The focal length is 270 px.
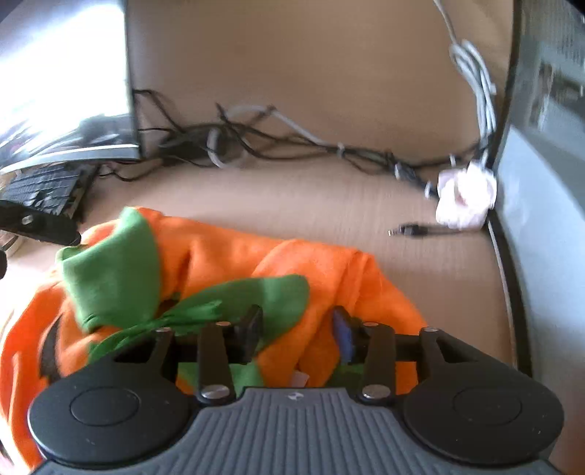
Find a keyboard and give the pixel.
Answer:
(44, 190)

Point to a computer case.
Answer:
(541, 183)

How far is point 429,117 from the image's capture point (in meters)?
0.306

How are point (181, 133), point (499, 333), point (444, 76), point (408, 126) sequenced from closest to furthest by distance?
point (499, 333) → point (444, 76) → point (408, 126) → point (181, 133)

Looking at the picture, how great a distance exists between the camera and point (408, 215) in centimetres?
29.1

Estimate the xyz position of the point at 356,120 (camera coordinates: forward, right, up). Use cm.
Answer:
(34.9, 9.3, 19.6)

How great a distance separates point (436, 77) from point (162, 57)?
1.358 feet

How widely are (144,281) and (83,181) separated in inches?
13.24

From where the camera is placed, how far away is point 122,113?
0.224 m

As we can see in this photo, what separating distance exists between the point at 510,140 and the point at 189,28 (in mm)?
455

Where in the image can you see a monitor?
[66,73]

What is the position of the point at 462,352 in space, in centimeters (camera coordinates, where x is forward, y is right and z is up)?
(7.5, 5.5, -2.8)

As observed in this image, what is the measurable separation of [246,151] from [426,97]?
0.870ft

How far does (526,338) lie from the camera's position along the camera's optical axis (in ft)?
0.490

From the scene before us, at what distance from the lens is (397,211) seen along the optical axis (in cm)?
29.6

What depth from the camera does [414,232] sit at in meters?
0.270

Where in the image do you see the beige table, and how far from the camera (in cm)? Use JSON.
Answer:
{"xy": [293, 197], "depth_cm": 32.2}

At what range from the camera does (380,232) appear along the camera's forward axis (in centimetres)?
27.6

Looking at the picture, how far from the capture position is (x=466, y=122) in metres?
0.287

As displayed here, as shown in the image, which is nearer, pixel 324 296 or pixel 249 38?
pixel 324 296
